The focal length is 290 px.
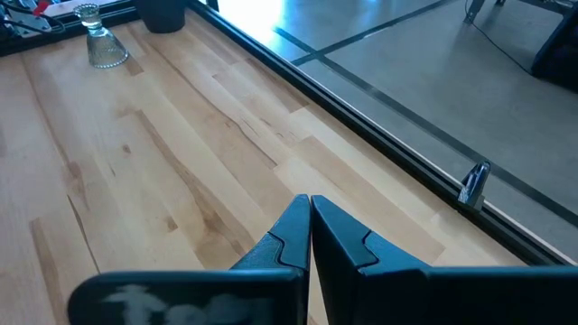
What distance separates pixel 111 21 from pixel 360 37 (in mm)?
2091

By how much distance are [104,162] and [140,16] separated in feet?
1.250

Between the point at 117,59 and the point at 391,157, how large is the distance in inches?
20.08

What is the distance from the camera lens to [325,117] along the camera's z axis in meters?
0.459

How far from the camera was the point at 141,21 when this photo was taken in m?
0.652

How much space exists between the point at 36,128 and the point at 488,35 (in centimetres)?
296.4

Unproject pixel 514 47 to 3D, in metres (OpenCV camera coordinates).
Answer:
(1.776, -0.885, 2.255)

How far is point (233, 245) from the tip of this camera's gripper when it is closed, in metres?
0.237

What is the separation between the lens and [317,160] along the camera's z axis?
1.324 feet

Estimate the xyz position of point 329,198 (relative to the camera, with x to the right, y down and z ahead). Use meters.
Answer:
(0.052, 0.047, 0.365)

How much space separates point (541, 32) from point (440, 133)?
68.02 inches

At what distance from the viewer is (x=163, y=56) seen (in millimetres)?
559

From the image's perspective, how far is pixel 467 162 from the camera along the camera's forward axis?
1.505 m

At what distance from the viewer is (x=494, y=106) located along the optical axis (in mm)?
1800

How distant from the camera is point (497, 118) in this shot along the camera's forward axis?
1728 millimetres

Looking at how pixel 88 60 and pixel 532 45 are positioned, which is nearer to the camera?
pixel 88 60

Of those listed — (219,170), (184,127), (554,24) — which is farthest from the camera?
(554,24)

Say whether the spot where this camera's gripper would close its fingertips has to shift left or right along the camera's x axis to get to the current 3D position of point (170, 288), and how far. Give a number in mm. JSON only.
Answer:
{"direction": "left", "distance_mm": 24}

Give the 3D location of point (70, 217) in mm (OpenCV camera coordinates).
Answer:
(-253, 66, 338)

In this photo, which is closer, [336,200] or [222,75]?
[336,200]

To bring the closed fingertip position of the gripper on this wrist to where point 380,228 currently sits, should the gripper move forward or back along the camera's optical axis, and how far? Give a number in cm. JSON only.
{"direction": "forward", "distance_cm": 23.1}

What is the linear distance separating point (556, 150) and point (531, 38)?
1328 millimetres

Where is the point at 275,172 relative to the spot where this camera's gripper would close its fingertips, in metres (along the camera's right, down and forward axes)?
(-0.027, -0.002, 0.279)

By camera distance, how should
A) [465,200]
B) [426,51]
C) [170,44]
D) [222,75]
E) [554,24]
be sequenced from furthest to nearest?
[554,24]
[426,51]
[170,44]
[222,75]
[465,200]

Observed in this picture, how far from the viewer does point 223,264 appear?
30.8cm

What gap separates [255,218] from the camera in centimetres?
34.5

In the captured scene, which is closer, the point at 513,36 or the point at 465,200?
the point at 465,200
